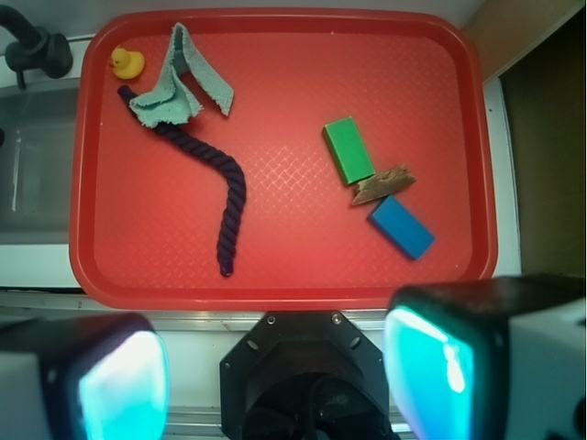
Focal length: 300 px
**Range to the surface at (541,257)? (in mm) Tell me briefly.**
It's roughly 275 millimeters from the lens.

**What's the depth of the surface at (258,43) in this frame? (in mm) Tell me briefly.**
Estimated at 307 millimeters.

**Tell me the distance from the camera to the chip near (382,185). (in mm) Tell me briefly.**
Its depth is about 284 millimeters.

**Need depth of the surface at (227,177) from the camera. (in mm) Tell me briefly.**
About 288 millimeters from the camera.

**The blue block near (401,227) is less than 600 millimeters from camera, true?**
yes

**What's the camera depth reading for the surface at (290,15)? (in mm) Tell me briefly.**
Maybe 297 millimeters.

